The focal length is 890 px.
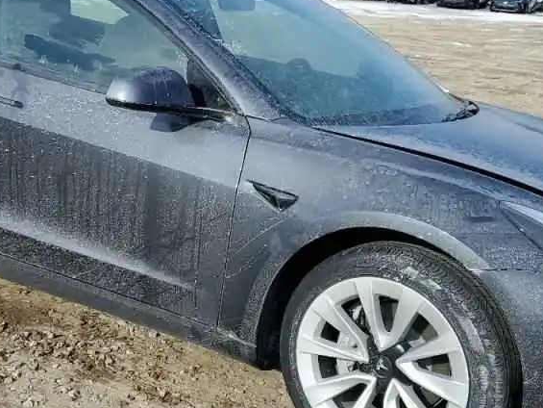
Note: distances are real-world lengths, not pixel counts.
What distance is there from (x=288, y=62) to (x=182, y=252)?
0.86m

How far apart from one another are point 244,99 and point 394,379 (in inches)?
41.3

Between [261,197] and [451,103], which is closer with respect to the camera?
[261,197]

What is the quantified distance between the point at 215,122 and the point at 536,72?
1400cm

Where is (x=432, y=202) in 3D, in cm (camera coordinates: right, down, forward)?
(49, 0, 275)

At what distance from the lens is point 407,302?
2735mm

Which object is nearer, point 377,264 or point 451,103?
point 377,264

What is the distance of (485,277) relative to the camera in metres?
2.64

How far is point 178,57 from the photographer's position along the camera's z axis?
10.2ft

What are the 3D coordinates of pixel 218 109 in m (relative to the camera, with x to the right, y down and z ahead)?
(-0.18, -0.32, 3.03)

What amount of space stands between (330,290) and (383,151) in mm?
487

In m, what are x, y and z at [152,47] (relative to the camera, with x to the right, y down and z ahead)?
(-0.42, -0.55, 3.16)

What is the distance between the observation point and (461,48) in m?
19.9

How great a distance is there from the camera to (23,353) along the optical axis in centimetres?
341

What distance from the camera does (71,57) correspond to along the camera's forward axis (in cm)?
329

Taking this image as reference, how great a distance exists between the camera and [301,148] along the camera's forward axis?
293 cm

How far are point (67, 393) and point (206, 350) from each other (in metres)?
0.60

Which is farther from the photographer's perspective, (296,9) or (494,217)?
(296,9)

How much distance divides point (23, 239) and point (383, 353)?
1.43m

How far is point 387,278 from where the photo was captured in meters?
2.75

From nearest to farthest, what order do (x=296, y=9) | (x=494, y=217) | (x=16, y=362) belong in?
(x=494, y=217), (x=16, y=362), (x=296, y=9)

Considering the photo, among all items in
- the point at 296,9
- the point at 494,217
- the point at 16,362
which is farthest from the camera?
the point at 296,9

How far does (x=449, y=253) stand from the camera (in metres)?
2.69
